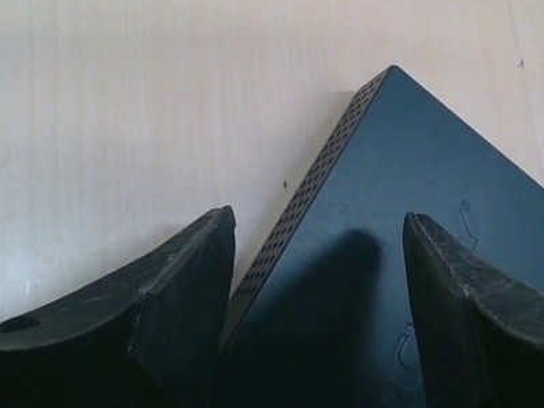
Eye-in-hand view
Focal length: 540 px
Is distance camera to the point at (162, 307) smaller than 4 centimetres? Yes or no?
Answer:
no
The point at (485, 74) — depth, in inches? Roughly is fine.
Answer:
roughly 8 inches
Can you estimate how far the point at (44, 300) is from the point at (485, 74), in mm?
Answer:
roughly 181 millimetres
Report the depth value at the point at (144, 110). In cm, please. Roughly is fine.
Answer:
roughly 17 centimetres
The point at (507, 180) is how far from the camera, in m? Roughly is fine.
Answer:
roughly 0.16 metres
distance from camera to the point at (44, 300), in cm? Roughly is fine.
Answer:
roughly 15 centimetres
